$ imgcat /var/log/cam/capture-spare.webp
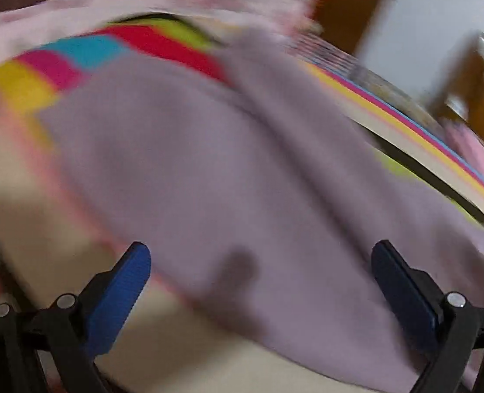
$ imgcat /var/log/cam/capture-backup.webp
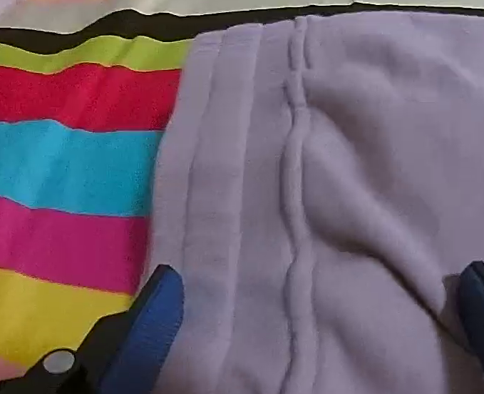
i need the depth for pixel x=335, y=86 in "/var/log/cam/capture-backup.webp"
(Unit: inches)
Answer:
I'd say 5.9 inches.
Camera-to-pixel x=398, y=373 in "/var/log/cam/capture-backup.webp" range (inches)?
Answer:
The depth is 3.8 inches.
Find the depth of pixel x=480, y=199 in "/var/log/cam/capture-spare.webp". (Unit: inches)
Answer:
Roughly 14.2 inches.
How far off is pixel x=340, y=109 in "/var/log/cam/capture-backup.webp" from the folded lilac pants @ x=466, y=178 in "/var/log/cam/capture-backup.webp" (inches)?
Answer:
roughly 1.9 inches
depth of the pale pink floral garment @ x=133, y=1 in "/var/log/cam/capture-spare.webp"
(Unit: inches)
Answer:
About 30.8 inches from the camera.
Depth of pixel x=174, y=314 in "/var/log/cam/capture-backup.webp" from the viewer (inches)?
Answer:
Somewhere near 4.4 inches.
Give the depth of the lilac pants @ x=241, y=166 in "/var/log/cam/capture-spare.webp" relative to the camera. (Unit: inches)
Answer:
Maybe 8.6 inches.
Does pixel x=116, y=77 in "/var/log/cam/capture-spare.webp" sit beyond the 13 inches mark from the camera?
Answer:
No
